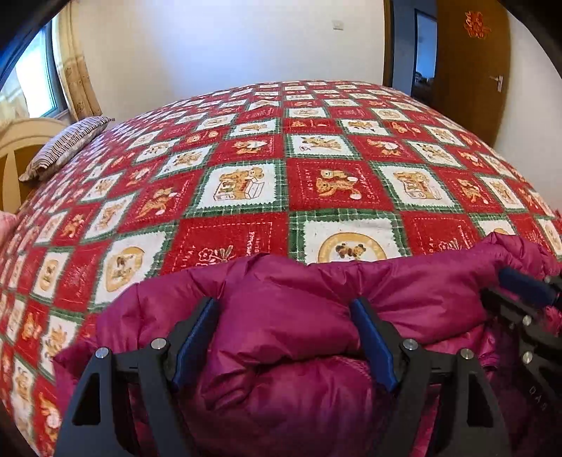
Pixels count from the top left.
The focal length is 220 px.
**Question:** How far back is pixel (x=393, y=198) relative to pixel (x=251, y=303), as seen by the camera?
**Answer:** around 96 mm

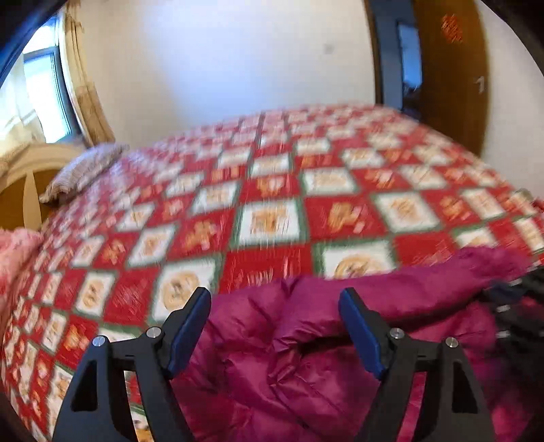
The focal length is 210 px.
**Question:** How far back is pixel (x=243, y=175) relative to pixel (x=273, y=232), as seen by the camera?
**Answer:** around 139 mm

